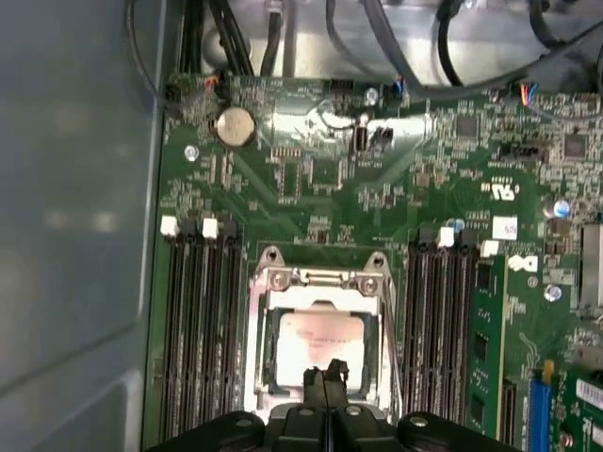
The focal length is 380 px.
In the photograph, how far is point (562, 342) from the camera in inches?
7.71

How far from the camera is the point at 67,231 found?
13.1 centimetres

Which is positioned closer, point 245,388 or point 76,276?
point 76,276

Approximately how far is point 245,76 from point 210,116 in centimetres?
2.9

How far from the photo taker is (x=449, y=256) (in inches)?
7.59

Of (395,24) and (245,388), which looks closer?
(245,388)

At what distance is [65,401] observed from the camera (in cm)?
13.5

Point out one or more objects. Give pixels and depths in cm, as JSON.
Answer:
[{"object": "cpu", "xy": [315, 344], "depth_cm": 18.9}]

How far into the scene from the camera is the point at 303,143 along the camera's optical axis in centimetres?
20.1

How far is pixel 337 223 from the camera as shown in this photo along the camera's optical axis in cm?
20.0

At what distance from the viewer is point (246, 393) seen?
196 mm

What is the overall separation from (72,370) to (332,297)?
0.382 ft

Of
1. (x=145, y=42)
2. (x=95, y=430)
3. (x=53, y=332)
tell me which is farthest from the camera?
(x=145, y=42)

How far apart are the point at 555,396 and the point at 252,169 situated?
19.0 centimetres

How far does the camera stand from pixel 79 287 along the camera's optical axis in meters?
0.140

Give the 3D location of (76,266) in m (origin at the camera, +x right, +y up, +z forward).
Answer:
(-0.083, -0.013, 0.137)

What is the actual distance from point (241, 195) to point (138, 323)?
8.5 cm

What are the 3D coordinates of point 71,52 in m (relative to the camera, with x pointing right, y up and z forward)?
(-0.079, 0.062, 0.127)
